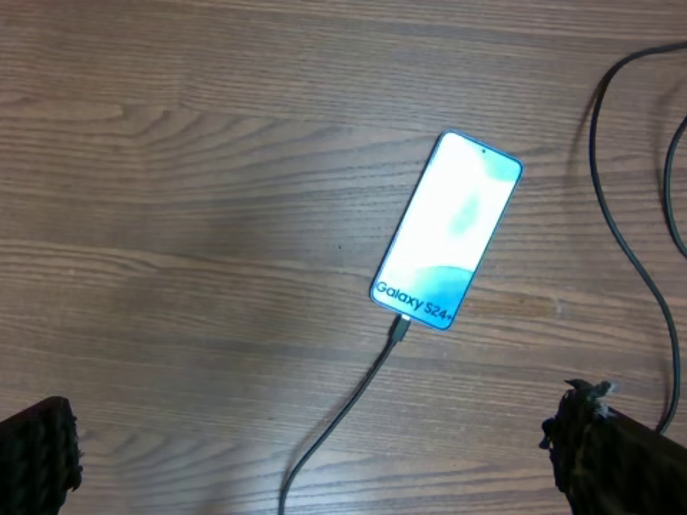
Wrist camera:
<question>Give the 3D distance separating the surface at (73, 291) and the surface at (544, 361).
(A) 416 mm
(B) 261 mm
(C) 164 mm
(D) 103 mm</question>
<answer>A</answer>
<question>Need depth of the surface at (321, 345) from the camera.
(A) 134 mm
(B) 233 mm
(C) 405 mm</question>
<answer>C</answer>
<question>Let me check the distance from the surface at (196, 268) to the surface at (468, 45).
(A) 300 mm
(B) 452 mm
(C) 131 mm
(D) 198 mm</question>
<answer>A</answer>
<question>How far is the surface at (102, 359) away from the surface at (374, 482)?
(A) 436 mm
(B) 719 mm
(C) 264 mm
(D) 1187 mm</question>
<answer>C</answer>
